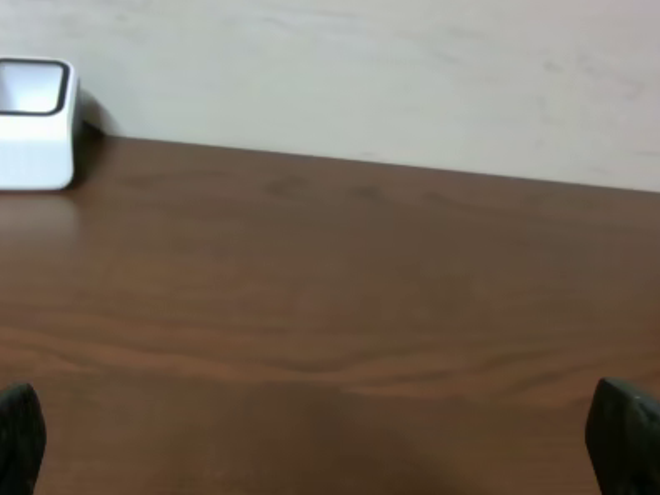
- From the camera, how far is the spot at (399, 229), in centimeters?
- About 47.9 centimeters.
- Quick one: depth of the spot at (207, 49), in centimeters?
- About 53.2 centimeters.
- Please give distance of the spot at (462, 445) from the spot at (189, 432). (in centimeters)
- About 14.5 centimeters.
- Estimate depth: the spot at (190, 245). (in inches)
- About 16.5 inches.
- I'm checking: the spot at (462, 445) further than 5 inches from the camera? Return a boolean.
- True
